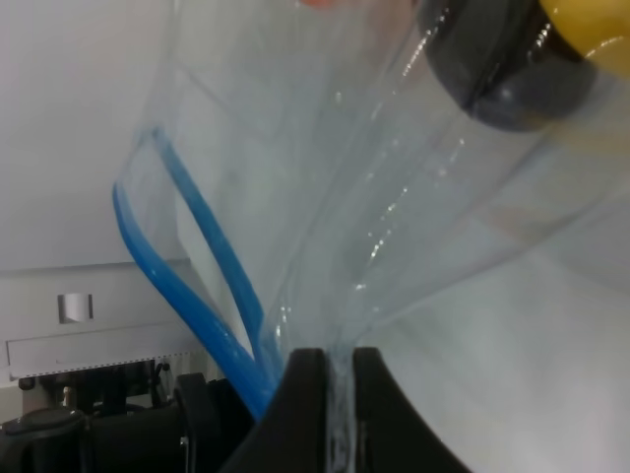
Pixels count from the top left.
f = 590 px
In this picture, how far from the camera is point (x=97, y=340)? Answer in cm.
Approx. 173.7cm
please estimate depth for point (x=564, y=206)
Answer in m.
Approx. 0.208m
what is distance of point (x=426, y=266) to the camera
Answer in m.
Approx. 0.269m
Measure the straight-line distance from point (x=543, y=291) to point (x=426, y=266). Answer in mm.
Approx. 63mm
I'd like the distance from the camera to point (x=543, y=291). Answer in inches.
Approx. 8.5in
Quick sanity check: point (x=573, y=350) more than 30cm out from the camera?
No
